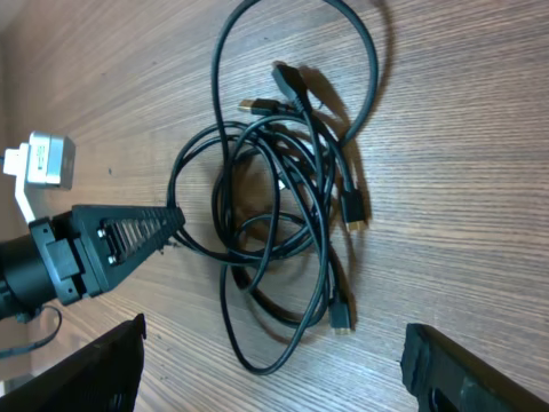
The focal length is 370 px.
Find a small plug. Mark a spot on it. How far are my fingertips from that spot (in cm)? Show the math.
Where the fingertips would meet: at (278, 341), depth ≈ 9.5 cm
Small plug: at (352, 198), depth ≈ 25.1 cm
Forward = object depth − fingertip depth = 25.1 − 9.5 = 15.6 cm
Right of the fingertips ≈ 5.0 cm
Down from the fingertips ≈ -3.9 cm
Straight-line distance = √(forward² + right² + down²) = √(15.6² + 5.0² + (-3.9)²) = 16.8 cm
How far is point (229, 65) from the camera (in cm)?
33.3
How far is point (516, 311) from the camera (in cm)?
20.0
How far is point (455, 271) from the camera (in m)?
0.219
